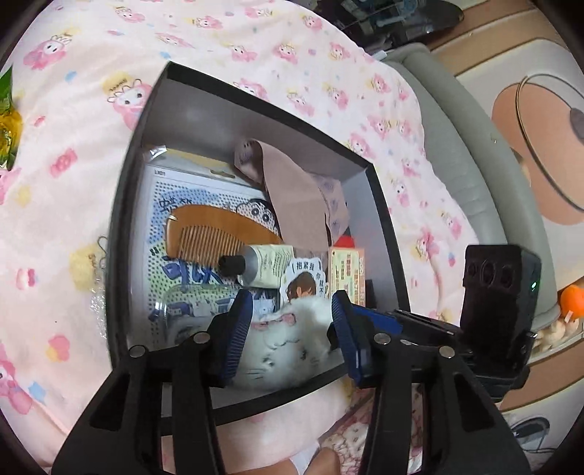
Would you say the spot at pixel (318, 272) sits under 0.16 m away from the camera? Reply YES or NO.
=> NO.
distance camera the spot at pixel (427, 186)
Report lengths in meters. Roughly is fine. Answer in a sentence.
=> Relative to the camera, the spot at pixel (427, 186) sits at a depth of 0.60 m.
How much distance separates the camera from the spot at pixel (246, 236)? Report lengths in meters. Roughly is fine. Answer in a sentence.
=> From the viewpoint of this photo, the spot at pixel (246, 236) is 0.19 m away.
Which of the two, the spot at pixel (305, 280) or the spot at pixel (411, 189), is further from the camera? Answer in a sentence.
=> Between the spot at pixel (305, 280) and the spot at pixel (411, 189), the object deeper in the scene is the spot at pixel (411, 189).
Checking: how far is the spot at pixel (116, 164) from the spot at pixel (411, 189)? Report lengths in meters. Roughly is fine. Answer in a sentence.
=> The spot at pixel (116, 164) and the spot at pixel (411, 189) sit about 0.65 m from each other.
Depth check: is the spot at pixel (116, 164) in front of the spot at pixel (306, 152) from the camera's point of view? Reply YES or NO.
=> YES.
Work out how far the spot at pixel (318, 272) is from the spot at pixel (427, 186). Report lengths in meters. Roughly is fine. Answer in a sentence.
=> distance from the spot at pixel (318, 272) to the spot at pixel (427, 186) is roughly 0.58 m
